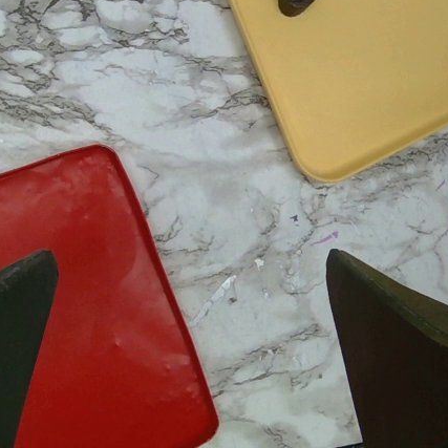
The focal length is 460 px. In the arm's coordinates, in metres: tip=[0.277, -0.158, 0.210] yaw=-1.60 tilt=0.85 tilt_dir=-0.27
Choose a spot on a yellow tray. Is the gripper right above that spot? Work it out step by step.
Yellow tray: pixel (382, 65)
Where the gripper would land: (130, 213)
Gap right in the picture ≈ 0.209 m
Gap up in the picture ≈ 0.119 m
Picture right, in the arm's axes = (cos(yaw), sin(yaw)) = (cos(-1.60), sin(-1.60)) = (-0.029, -1.000)
Picture up, in the arm's axes = (-sin(yaw), cos(yaw)) = (1.000, -0.029)
Move = gap right * picture right + gap up * picture up = 0.209 * (-0.029, -1.000) + 0.119 * (1.000, -0.029) = (0.113, -0.212) m
Target = tip + move = (0.277, -0.158) + (0.113, -0.212) = (0.390, -0.370) m
Length of the move = sqrt(0.113^2 + (-0.212)^2) = 0.240 m
Lined up (within 0.02 m)? 0.240 >= 0.02, so no
